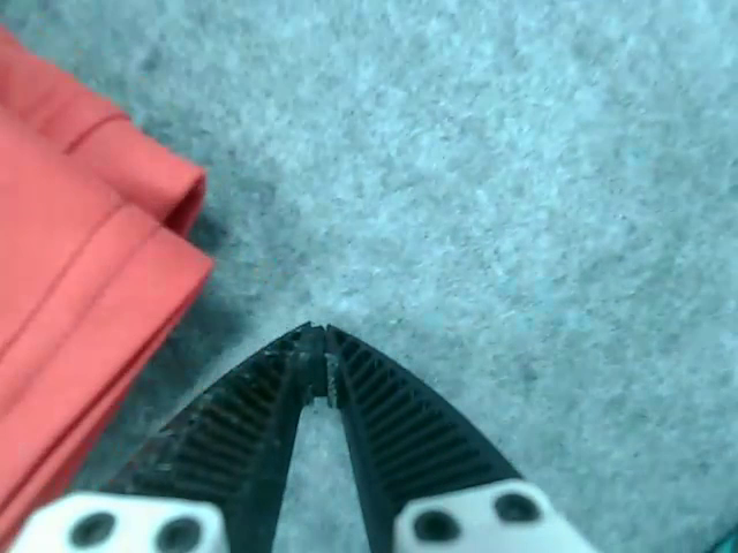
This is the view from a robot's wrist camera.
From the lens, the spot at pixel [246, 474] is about nine centimetres away.
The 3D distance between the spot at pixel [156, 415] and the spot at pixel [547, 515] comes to nine centimetres.
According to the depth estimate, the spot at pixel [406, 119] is twelve centimetres from the camera.
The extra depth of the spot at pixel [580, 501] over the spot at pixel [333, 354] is three centimetres.
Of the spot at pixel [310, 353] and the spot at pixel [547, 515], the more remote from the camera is the spot at pixel [310, 353].
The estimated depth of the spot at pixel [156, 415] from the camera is thirteen centimetres.
